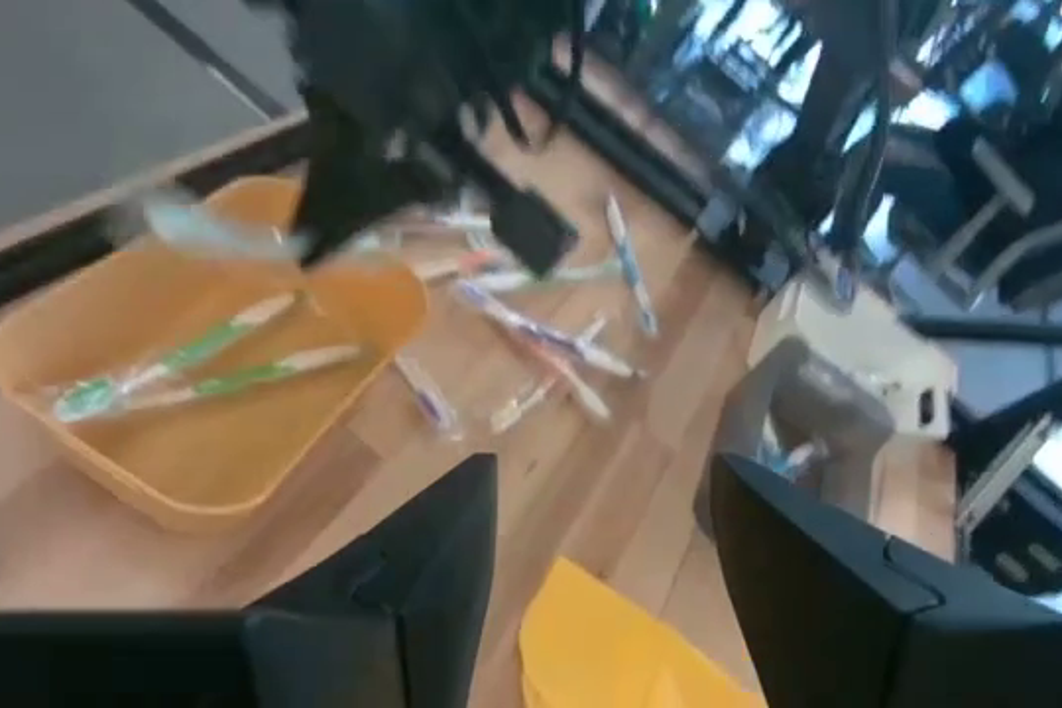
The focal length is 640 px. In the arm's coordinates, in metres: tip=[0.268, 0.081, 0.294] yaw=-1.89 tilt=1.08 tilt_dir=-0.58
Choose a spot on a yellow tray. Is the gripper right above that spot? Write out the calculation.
Yellow tray: at (195, 461)
Spot straight below the gripper: below the picture
Gap right in the picture ≈ -0.101 m
Gap up in the picture ≈ 0.127 m
Picture right, in the arm's axes = (cos(yaw), sin(yaw)) = (cos(-1.89), sin(-1.89)) = (-0.314, -0.949)
Picture up, in the arm's axes = (-sin(yaw), cos(yaw)) = (0.949, -0.314)
Move = gap right * picture right + gap up * picture up = -0.101 * (-0.314, -0.949) + 0.127 * (0.949, -0.314) = (0.152, 0.056) m
Target = tip + move = (0.268, 0.081) + (0.152, 0.056) = (0.420, 0.137) m
Distance to move = sqrt(0.152^2 + 0.056^2) = 0.162 m
Lined up (within 0.02 m)? 0.162 >= 0.02, so no
